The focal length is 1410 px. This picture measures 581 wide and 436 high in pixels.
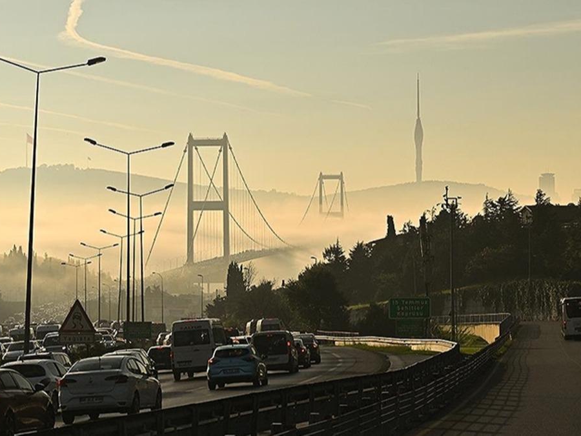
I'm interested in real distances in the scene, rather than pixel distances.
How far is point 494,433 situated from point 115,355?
11633mm

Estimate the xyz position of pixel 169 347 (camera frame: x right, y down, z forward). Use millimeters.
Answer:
(-6118, 6526, 71228)

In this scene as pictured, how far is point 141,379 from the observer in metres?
34.5

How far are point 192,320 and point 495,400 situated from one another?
2243cm

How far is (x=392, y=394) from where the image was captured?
102 ft

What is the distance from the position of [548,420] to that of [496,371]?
2601 centimetres

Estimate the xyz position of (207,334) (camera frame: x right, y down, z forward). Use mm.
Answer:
(-3503, 4934, 59519)

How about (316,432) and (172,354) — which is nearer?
(316,432)

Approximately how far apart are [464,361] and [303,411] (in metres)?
21.2

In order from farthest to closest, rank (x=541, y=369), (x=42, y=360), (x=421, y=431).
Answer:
(x=541, y=369) → (x=42, y=360) → (x=421, y=431)

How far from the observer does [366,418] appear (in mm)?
25755

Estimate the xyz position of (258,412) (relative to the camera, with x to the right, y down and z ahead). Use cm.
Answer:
(-51, 308, 2237)

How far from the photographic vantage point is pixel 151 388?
35.2 metres

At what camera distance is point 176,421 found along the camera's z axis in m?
18.7

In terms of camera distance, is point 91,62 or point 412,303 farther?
point 412,303

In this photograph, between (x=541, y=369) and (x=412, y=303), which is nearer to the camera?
(x=541, y=369)

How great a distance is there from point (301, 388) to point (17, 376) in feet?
20.3

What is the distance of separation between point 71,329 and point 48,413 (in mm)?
16442

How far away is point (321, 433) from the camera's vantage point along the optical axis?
22080 mm

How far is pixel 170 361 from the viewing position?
2649 inches

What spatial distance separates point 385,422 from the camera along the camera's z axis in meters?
27.3

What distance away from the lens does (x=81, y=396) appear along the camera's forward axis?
33.4m

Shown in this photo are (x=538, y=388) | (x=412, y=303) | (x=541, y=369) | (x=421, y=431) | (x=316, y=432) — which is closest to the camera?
(x=316, y=432)
